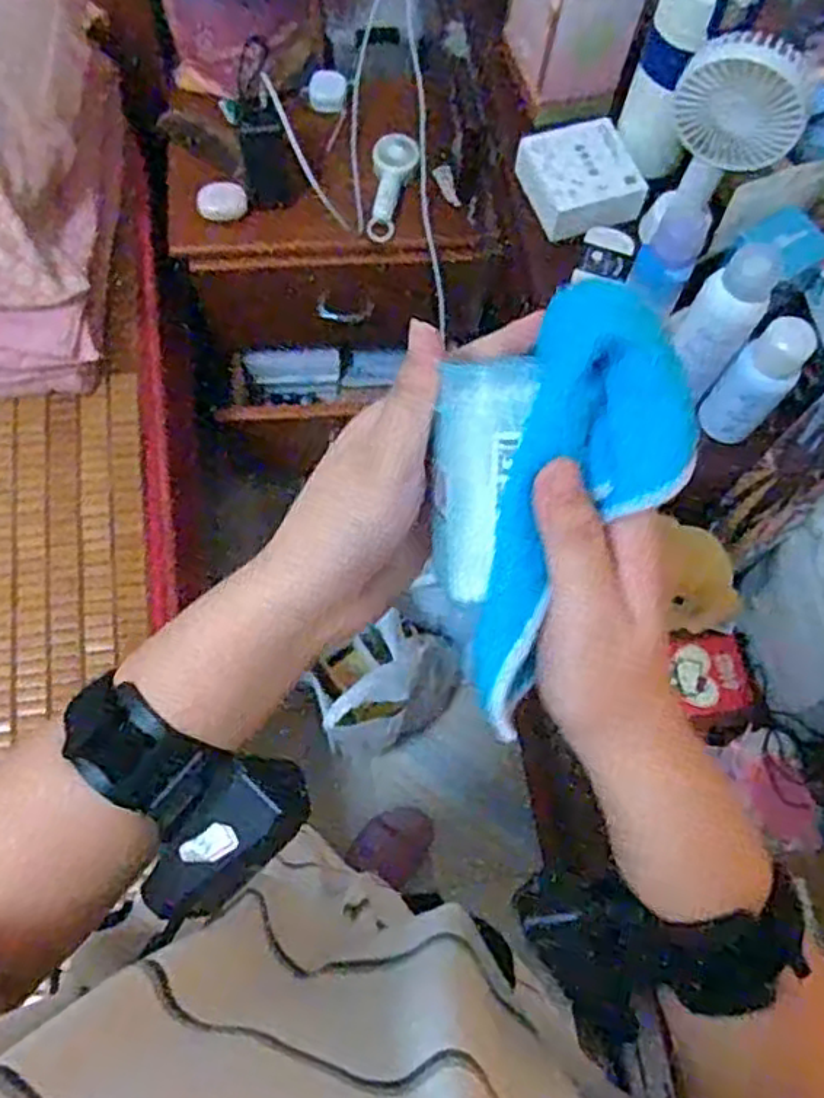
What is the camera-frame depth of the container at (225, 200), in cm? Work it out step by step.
Edges: (195, 202), (248, 202)
True span parallel to the image plane ≈ 6.7 cm
Apparent span = 248 − 195 = 53 px
Focal length ≈ 850 px
Depth = focal length × true span / apparent span = 850 × 6.7 / 53 = 107.5 cm
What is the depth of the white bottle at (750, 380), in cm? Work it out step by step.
Edges: (805, 321), (711, 439)
True span parallel to the image plane ≈ 12.1 cm
Apparent span = √((805 − 711)² + (439 − 321)²) = 151 px
Depth = focal length × true span / apparent span = 850 × 12.1 / 151 = 68.1 cm
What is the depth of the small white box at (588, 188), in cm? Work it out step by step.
Edges: (524, 195), (635, 163)
True span parallel to the image plane ≈ 11.0 cm
Apparent span = √((635 − 524)² + (195 − 163)²) = 116 px
Depth = focal length × true span / apparent span = 850 × 11.0 / 116 = 80.6 cm
